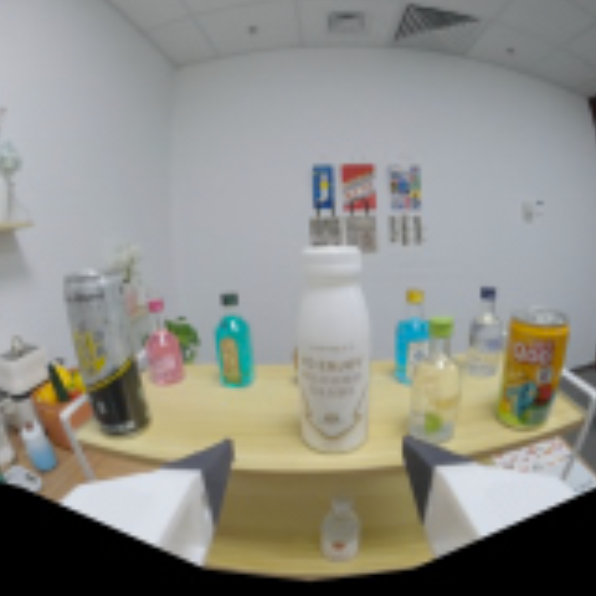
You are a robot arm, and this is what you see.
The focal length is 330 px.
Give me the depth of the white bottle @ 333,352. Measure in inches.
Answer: 8.1 in.
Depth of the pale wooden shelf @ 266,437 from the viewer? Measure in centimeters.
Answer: 24.9 cm.
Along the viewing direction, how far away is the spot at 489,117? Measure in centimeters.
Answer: 174.3 cm.
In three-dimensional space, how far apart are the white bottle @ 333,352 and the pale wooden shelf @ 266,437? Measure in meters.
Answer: 0.103 m.
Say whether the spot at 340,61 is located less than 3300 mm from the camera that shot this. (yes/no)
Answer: Yes.
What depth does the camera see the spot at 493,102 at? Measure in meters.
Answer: 1.713 m.
